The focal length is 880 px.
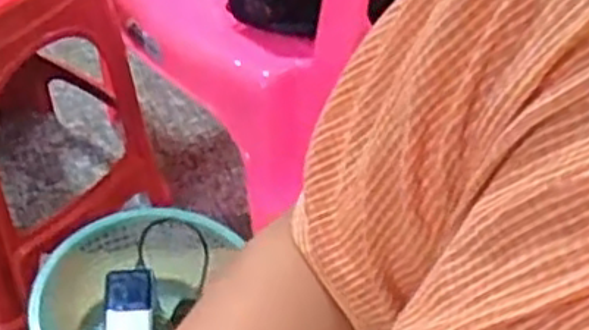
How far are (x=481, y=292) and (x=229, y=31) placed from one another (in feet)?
2.616

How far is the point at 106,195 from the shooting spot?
1093 mm

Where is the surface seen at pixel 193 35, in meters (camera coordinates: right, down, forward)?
(-0.120, -0.153, 1.036)

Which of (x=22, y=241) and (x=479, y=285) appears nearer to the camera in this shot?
(x=479, y=285)

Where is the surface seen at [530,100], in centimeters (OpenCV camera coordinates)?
(6.9, -1.9, 26.3)

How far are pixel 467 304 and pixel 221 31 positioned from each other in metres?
0.802

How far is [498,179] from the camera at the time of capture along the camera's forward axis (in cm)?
27.4

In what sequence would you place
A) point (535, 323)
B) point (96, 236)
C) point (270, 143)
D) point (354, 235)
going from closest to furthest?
point (535, 323) → point (354, 235) → point (96, 236) → point (270, 143)

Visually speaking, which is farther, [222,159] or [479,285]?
[222,159]

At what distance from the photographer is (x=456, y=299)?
0.918ft

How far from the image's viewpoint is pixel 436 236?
322 mm

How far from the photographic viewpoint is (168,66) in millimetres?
1060

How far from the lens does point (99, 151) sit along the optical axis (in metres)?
1.273

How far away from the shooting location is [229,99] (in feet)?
3.412

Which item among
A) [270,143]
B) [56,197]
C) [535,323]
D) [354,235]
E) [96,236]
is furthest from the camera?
[56,197]

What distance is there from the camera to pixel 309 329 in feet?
1.302

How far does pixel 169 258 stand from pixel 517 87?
28.16 inches

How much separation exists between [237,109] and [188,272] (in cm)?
21.2

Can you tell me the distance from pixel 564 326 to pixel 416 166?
90mm

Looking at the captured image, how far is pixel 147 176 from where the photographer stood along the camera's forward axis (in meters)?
1.161

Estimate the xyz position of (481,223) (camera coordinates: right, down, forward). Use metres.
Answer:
(0.059, 0.019, 0.280)

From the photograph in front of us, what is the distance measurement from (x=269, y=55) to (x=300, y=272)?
0.594 m

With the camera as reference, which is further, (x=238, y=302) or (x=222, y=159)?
(x=222, y=159)
